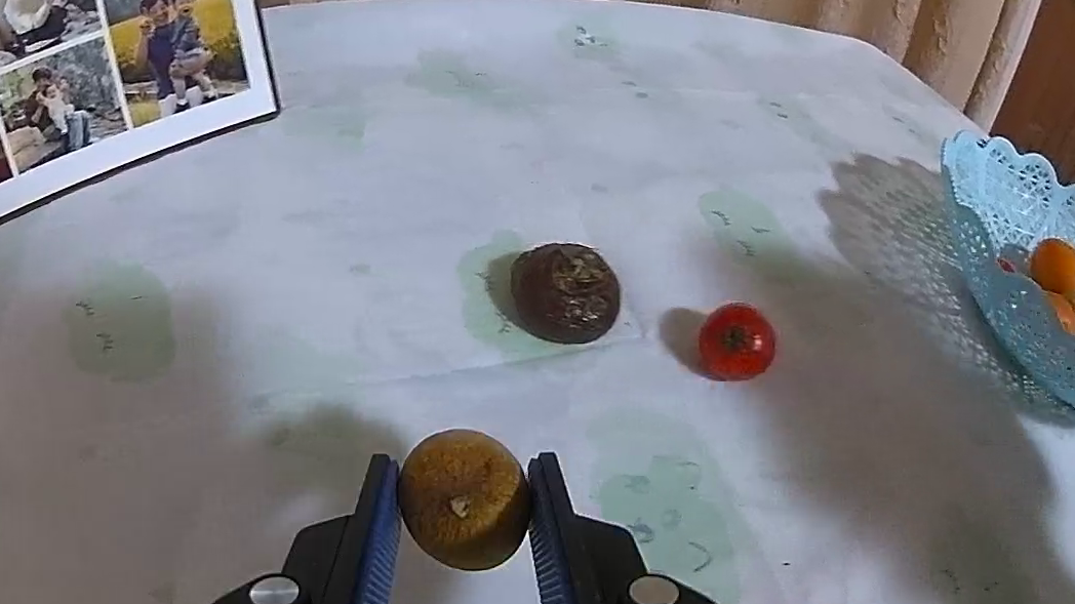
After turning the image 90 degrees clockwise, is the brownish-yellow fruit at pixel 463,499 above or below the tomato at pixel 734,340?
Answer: above
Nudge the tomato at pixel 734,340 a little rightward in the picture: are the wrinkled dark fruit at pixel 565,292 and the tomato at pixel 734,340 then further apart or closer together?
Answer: further apart
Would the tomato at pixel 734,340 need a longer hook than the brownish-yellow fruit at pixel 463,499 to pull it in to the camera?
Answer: yes
